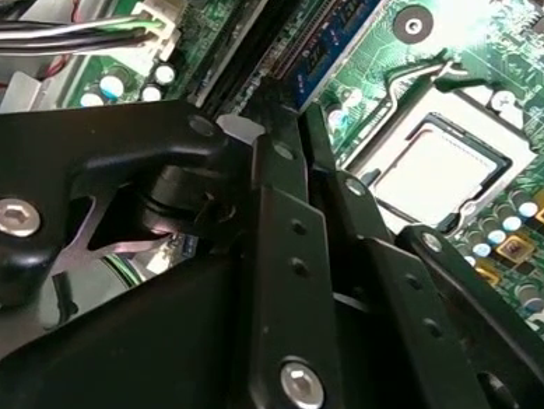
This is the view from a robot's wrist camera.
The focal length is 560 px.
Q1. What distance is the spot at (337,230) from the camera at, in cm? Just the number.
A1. 11.7

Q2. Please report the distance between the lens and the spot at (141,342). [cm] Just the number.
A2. 7.0

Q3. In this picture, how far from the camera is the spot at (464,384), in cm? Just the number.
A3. 8.2

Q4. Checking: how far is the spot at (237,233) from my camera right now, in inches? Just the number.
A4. 4.3

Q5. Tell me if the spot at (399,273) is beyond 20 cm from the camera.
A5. Nope.

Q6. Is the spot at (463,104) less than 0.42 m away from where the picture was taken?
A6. Yep.

